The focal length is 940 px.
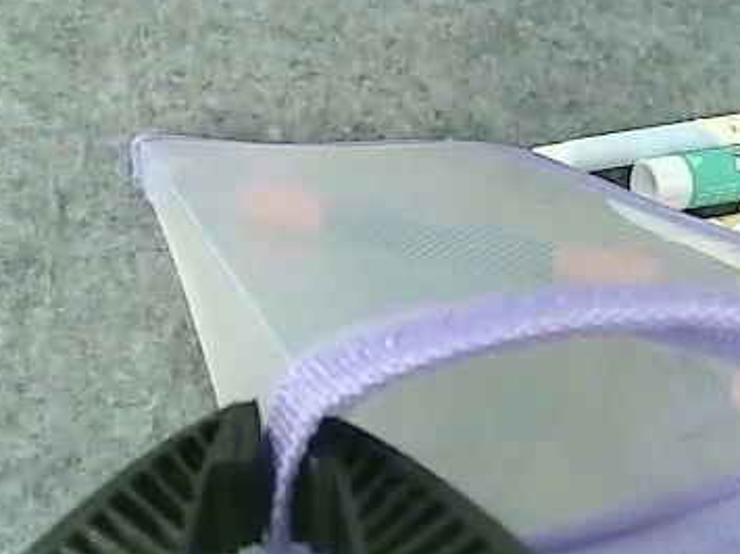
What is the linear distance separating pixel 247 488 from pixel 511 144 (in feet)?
0.795

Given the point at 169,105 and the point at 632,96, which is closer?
the point at 169,105

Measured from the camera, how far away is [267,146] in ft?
1.009

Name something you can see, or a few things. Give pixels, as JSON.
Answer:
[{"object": "purple see-through pouch", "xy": [503, 317]}]

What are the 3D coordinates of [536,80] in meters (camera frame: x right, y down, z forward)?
(0.061, -0.072, 0.346)

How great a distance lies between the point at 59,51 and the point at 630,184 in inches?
8.03

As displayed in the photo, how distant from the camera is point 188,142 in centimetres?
30.8

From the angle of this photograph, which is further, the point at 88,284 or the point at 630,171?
the point at 630,171

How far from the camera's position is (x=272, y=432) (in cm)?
12.5

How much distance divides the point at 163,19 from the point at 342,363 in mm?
233

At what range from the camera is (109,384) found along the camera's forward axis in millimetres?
296

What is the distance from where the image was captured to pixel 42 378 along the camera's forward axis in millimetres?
292

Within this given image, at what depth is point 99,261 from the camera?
0.991 feet

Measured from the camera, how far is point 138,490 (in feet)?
0.358

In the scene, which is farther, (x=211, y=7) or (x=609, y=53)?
(x=609, y=53)

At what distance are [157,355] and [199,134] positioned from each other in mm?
76

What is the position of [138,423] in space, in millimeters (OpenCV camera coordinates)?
(-73, 47, 296)

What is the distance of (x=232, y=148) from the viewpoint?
0.987 feet
